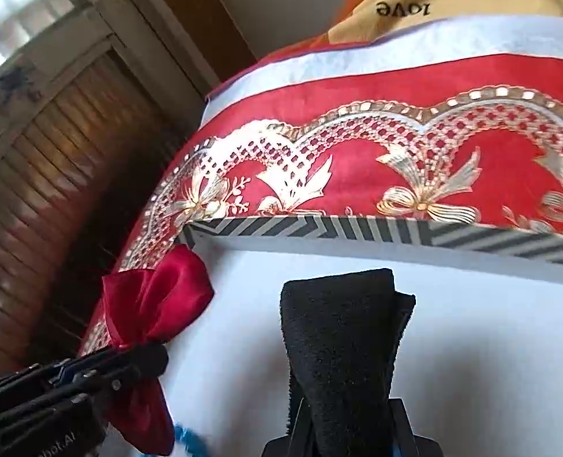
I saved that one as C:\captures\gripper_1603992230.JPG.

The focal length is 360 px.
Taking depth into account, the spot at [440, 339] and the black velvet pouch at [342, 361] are 87 mm apart.
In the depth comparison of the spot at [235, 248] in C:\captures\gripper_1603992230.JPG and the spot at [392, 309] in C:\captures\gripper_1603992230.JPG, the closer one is the spot at [392, 309] in C:\captures\gripper_1603992230.JPG.
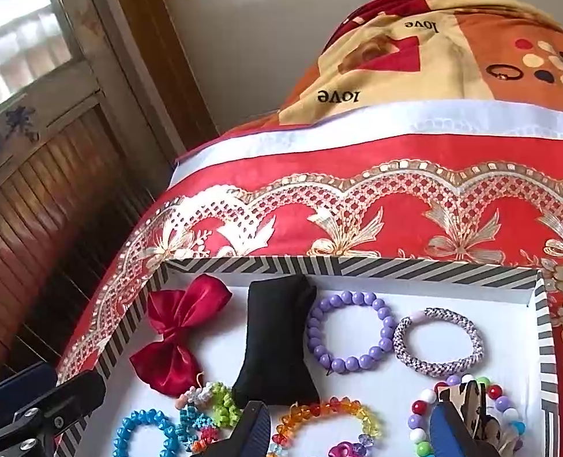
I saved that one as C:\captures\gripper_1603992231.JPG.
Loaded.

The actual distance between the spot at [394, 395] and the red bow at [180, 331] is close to 179 mm.
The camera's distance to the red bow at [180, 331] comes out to 281 mm.
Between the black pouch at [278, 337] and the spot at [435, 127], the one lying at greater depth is the spot at [435, 127].
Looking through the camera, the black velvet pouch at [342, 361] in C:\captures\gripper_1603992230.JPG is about 95 mm away.
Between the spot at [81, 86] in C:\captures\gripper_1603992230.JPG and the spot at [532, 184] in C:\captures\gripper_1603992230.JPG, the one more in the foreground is the spot at [532, 184] in C:\captures\gripper_1603992230.JPG.
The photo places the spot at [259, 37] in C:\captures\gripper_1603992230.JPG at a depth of 668 mm.
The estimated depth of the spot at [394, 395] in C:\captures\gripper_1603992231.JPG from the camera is 194 mm.
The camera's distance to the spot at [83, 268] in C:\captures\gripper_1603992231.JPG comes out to 544 mm.
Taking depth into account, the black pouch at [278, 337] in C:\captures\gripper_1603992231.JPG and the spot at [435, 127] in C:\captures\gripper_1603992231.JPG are 270 mm apart.
